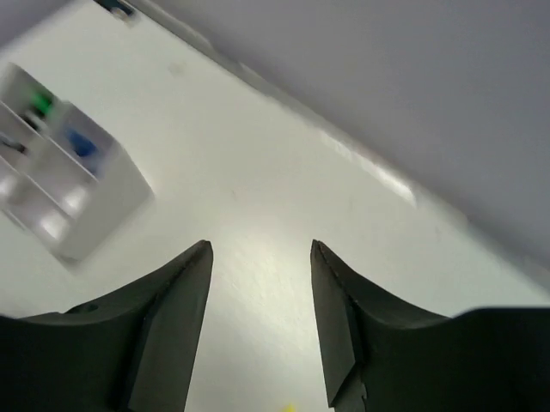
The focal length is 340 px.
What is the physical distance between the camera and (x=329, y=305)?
0.102 meters

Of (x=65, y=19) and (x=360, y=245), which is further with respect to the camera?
(x=65, y=19)

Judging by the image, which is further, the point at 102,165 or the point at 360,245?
the point at 360,245

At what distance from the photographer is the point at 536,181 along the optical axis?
392 millimetres

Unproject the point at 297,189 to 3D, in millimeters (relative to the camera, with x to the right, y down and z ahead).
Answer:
(33, -32, 493)

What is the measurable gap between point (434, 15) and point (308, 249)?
30.0 centimetres

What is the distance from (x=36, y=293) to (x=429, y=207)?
551 millimetres

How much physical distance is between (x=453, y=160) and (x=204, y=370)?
0.425 metres

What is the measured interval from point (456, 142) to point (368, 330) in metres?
0.438

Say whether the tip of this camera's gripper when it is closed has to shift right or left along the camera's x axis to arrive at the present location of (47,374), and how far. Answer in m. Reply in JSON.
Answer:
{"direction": "left", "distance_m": 0.026}

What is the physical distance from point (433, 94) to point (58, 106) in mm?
452

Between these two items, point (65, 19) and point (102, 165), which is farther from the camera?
point (65, 19)

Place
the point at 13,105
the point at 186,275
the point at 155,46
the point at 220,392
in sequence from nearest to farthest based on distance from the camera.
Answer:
the point at 186,275
the point at 220,392
the point at 13,105
the point at 155,46

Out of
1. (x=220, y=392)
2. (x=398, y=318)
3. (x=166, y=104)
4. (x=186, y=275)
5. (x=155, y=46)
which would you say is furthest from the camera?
(x=155, y=46)

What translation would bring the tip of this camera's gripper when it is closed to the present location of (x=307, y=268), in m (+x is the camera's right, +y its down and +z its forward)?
(0.049, 0.060, 0.304)

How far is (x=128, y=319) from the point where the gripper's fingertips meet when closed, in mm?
86

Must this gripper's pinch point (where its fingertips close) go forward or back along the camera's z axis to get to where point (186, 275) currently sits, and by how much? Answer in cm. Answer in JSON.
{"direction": "back", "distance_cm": 4.4}

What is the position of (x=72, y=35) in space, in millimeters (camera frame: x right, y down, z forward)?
(-358, -310, 587)

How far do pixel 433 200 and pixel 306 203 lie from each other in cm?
18.6

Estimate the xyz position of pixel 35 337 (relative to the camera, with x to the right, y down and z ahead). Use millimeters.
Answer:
(-32, 17, 44)

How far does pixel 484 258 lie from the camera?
46.1cm

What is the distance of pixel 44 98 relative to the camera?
44.8cm

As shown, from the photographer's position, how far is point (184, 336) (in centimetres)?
10.5

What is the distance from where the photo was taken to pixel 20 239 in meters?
0.462

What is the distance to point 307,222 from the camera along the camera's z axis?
18.71 inches

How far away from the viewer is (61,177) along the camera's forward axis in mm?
472

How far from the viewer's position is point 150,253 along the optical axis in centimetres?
45.8
